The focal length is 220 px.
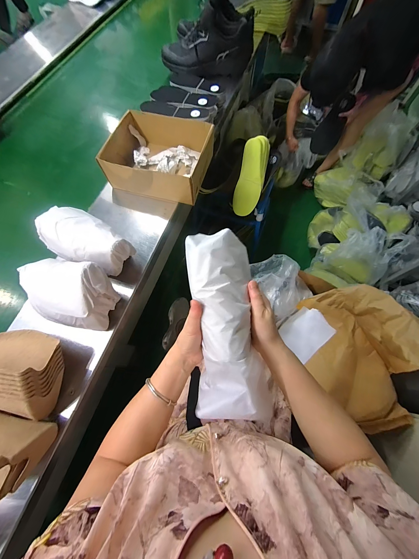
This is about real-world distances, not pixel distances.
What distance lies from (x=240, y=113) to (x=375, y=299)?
1.363 m

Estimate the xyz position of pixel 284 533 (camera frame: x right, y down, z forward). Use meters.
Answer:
(0.070, 0.235, 0.204)

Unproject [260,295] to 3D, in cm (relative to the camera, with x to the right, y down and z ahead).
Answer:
(8.3, 2.7, 36.3)

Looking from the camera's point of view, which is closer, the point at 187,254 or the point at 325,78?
the point at 187,254

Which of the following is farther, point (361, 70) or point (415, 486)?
point (361, 70)

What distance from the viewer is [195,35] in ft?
2.587

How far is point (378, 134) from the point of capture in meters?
1.185

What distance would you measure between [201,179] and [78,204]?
1.300 ft

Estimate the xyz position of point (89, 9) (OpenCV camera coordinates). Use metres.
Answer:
(-0.580, -1.305, 1.064)

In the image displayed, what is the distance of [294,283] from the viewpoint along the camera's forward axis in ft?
2.678

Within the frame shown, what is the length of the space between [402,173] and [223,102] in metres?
1.114

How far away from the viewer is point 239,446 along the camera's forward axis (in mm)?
320

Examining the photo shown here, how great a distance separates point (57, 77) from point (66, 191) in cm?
61.5

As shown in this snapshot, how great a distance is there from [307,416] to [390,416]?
51.6 centimetres

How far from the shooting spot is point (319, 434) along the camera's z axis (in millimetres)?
330

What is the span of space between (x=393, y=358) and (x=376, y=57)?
1.255 m

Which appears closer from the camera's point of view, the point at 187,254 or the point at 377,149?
the point at 187,254

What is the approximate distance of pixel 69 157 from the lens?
30.03 inches

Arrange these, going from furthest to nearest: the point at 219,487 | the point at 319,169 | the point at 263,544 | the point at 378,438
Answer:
the point at 319,169 → the point at 378,438 → the point at 219,487 → the point at 263,544

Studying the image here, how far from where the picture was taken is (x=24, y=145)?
782 millimetres

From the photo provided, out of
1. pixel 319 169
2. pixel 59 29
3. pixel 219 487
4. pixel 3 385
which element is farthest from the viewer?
pixel 319 169

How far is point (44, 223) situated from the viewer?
474mm

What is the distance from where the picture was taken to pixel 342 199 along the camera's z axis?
130.5 cm
